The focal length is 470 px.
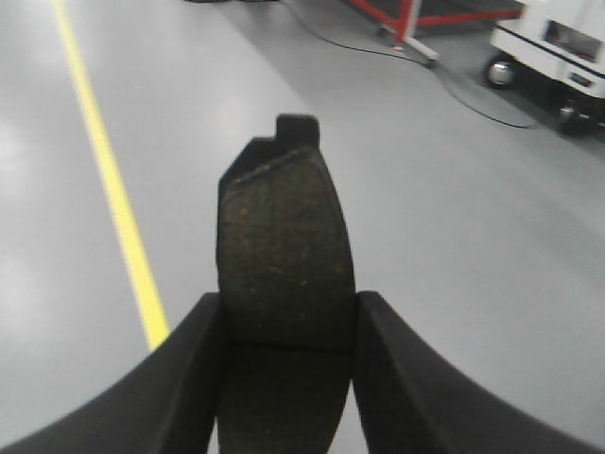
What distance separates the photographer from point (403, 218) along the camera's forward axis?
1.74 meters

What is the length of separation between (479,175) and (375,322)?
2059mm

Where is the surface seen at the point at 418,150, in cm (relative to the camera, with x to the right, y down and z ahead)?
(57.6, -25.2, 211.7)

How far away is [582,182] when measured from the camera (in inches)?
79.68

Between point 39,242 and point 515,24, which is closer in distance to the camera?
point 39,242

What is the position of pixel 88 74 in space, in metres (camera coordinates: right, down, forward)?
(-1.035, -0.674, 2.392)

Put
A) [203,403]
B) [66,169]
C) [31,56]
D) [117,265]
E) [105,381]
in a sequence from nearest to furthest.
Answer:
[203,403]
[105,381]
[117,265]
[66,169]
[31,56]

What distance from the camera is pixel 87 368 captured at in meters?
1.18

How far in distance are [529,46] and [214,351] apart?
8.915 feet

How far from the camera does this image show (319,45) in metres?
2.98

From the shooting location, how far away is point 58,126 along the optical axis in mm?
1999

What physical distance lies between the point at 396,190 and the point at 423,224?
209 mm

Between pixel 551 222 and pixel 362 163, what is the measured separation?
2.497 feet

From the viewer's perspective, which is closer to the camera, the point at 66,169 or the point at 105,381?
the point at 105,381

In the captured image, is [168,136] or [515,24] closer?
[168,136]

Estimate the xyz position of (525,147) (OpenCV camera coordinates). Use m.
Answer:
(1.105, -0.280, 2.218)

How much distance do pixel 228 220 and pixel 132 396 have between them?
0.05 meters

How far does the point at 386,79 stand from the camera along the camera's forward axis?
266.4 cm

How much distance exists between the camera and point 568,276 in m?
1.57

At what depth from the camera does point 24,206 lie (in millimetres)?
1604

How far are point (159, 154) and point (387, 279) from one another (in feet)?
3.42

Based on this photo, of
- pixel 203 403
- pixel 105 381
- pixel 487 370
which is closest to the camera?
pixel 203 403

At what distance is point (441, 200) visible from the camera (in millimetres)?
1845
